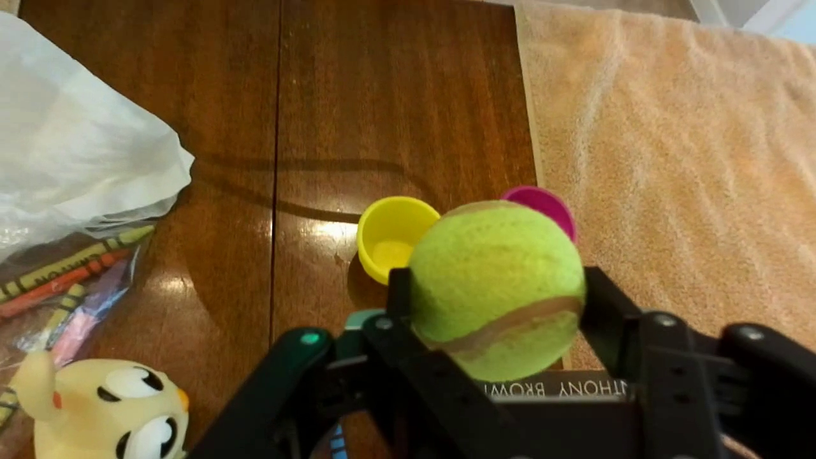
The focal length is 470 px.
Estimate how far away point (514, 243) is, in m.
0.141
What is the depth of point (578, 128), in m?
0.403
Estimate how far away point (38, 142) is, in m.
0.283
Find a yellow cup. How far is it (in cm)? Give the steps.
Pixel: (389, 245)
Edges: (364, 269), (413, 197)
Size in the image = √((413 - 364)² + (269 - 197)²) = 87 px
Real size ≈ 5.7 cm
Depth = focal length · real size / size in the image = 470 · 5.7 / 87 = 30.8 cm
